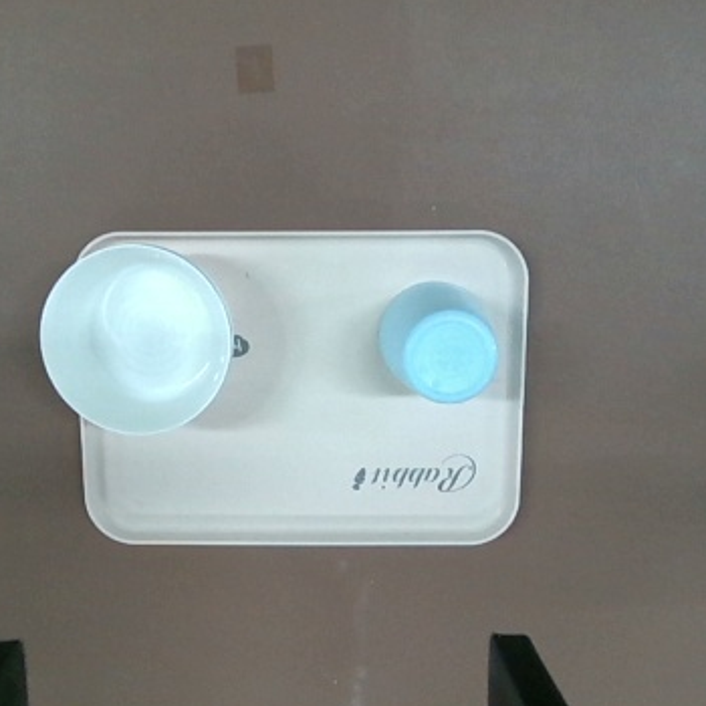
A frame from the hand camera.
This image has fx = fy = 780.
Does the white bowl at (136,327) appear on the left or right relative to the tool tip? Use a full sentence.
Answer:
With the gripper as reference, the white bowl at (136,327) sits to the left.
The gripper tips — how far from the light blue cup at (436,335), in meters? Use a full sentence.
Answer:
The gap from the gripper tips to the light blue cup at (436,335) is around 0.309 meters.
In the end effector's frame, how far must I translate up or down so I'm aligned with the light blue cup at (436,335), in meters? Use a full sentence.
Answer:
For the arm to point straight at the light blue cup at (436,335), its up/down shift in the tool frame is 0.048 meters up.
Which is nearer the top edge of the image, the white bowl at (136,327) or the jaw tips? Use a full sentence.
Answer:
The white bowl at (136,327) is nearer the top of the image than the jaw tips.
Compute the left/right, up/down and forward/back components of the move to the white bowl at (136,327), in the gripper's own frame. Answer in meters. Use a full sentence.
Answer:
The hand-frame displacement from the fingertips to the white bowl at (136,327) is 0.107 meters left, 0.049 meters up and 0.366 meters forward.
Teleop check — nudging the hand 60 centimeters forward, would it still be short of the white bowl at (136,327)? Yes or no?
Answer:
No
